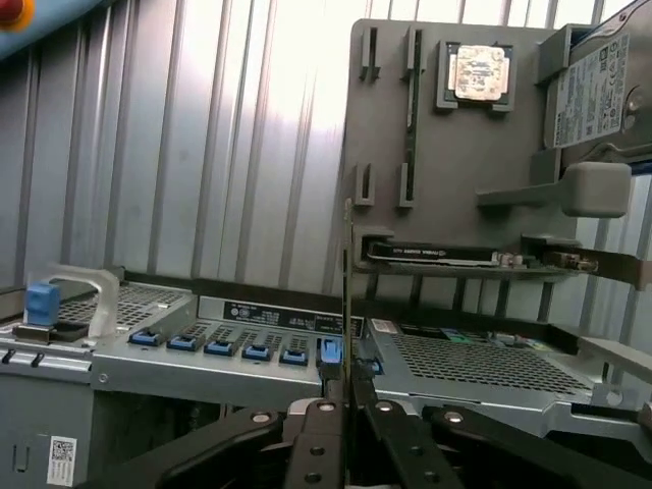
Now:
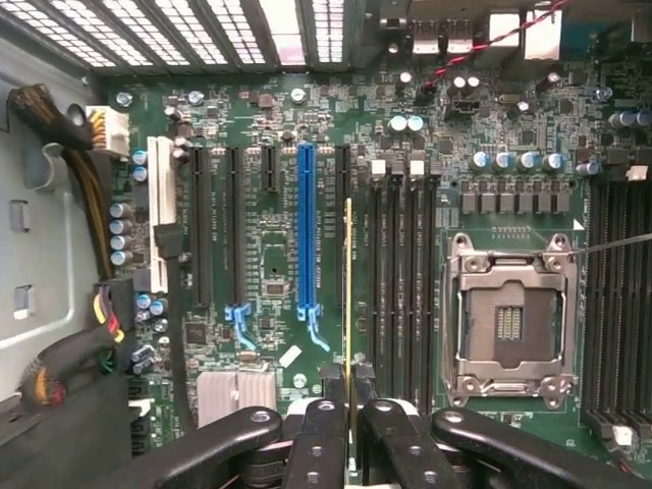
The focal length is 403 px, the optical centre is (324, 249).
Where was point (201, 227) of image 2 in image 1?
hidden
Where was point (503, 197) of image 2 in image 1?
hidden
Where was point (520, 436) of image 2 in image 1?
on the gripper
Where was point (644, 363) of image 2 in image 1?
out of view
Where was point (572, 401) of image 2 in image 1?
out of view
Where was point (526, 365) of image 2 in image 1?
out of view
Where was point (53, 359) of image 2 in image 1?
out of view
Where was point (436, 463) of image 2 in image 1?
on the gripper
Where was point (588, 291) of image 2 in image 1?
out of view
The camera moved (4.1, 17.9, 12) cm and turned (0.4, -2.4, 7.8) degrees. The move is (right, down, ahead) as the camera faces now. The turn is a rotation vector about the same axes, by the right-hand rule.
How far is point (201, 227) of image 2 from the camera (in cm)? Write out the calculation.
Match in image 1: hidden, so can't triangulate
Estimated depth ≈ 22.9 cm
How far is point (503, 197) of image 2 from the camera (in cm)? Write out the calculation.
Match in image 1: hidden, so can't triangulate
Estimated depth ≈ 22.2 cm
